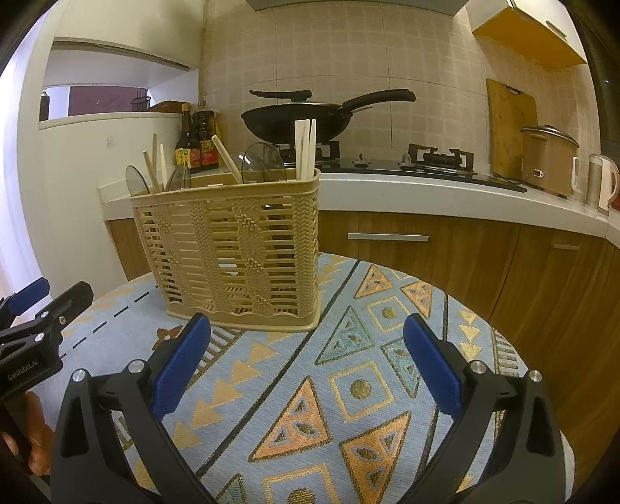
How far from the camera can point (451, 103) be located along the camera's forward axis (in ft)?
2.32

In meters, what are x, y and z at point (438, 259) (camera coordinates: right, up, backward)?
(0.245, -0.014, -0.401)

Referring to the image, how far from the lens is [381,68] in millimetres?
703

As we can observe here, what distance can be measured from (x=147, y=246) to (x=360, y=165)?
41.7 centimetres

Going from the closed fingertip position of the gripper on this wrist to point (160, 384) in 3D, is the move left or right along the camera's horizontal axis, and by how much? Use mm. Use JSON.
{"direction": "left", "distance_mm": 51}

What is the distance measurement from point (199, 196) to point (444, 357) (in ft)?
0.62

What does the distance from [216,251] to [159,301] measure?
0.513 ft

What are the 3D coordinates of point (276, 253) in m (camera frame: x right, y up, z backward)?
(-0.026, -0.001, -0.193)

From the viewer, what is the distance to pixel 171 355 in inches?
2.87

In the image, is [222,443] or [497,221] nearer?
[222,443]

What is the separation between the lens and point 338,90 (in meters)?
0.77

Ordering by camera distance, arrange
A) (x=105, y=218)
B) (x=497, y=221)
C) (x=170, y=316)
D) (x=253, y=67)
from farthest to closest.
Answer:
(x=253, y=67), (x=105, y=218), (x=497, y=221), (x=170, y=316)

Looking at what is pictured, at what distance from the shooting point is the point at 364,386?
0.548ft

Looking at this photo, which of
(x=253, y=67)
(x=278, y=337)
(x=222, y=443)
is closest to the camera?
(x=222, y=443)

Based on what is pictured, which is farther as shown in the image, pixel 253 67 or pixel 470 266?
pixel 253 67

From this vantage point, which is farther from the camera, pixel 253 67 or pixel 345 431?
pixel 253 67

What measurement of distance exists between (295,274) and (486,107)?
1.11m

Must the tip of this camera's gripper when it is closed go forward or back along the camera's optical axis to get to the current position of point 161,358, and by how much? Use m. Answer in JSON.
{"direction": "back", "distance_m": 0.059}

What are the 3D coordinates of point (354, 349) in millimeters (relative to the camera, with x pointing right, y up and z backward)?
(43, -90, -206)

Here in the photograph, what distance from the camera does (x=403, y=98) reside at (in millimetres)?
380

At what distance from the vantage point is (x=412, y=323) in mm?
101

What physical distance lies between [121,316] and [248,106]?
36.59 inches

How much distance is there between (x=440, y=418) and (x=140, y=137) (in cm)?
92.0

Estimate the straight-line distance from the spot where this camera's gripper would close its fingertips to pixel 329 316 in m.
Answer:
0.13

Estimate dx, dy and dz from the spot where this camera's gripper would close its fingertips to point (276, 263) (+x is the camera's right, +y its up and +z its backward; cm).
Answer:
(-2.8, 2.8, -6.8)

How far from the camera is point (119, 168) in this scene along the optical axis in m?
0.50

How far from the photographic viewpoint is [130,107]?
23.59 inches
